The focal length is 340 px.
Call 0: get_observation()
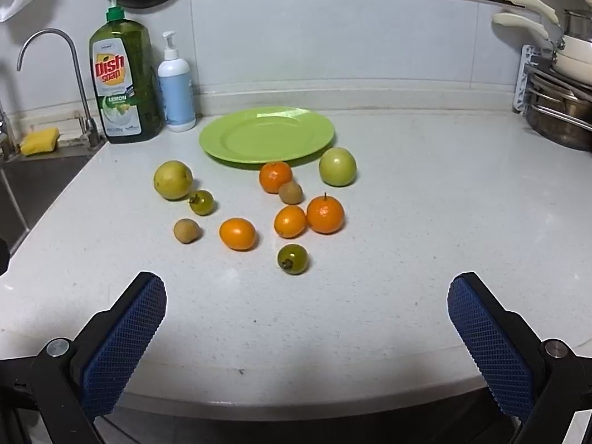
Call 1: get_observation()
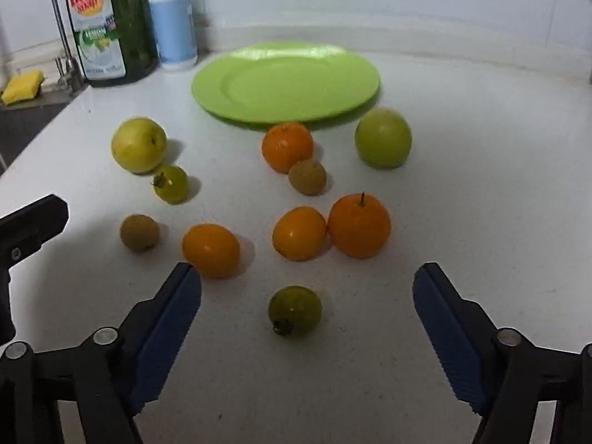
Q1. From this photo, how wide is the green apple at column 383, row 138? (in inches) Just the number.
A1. 1.9

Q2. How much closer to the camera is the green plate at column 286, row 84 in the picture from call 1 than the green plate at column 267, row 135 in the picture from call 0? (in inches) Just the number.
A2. 6.7

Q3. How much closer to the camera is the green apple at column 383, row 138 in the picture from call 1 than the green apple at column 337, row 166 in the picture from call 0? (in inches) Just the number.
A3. 6.3

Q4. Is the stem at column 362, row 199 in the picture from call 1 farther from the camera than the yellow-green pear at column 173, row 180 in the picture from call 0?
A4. no

